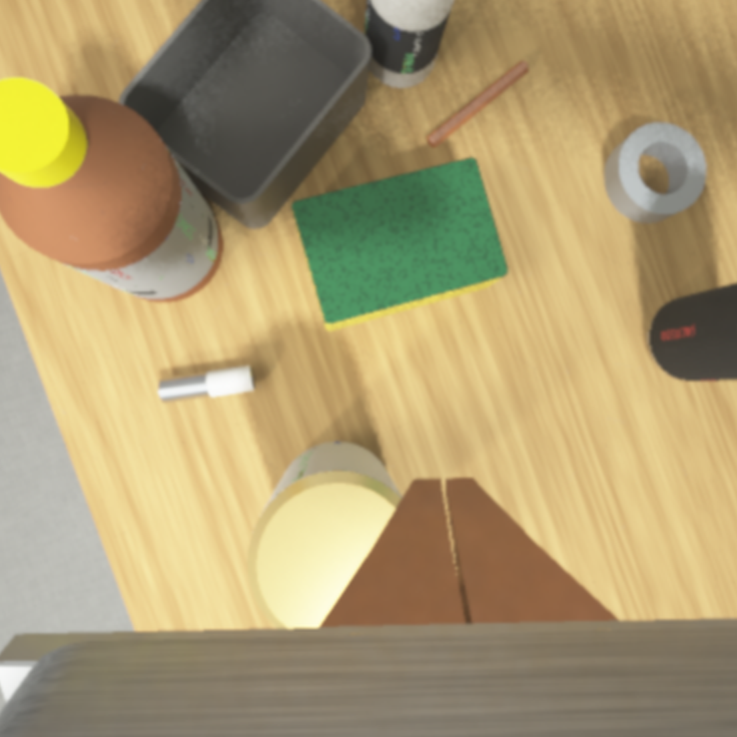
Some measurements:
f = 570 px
Q: Looking at this photo, what's the depth of the sponge at (400, 242)?
[a] 298 mm [b] 167 mm
A: a
Q: How far does the can at (318, 532) lie from the point of view of this shot?
[a] 380 mm [b] 211 mm
A: b
Q: How far apart are the bottle at (94, 190) and the can at (318, 532) in real space, point to point?
[a] 146 mm [b] 223 mm [c] 96 mm [d] 340 mm
A: a
Q: What is the distance between the camera and the tray at (252, 88)?
[a] 334 mm [b] 231 mm [c] 159 mm
A: a
Q: Depth reading at the spot at pixel (516, 164)?
[a] 656 mm [b] 2373 mm [c] 345 mm [d] 1248 mm
A: c
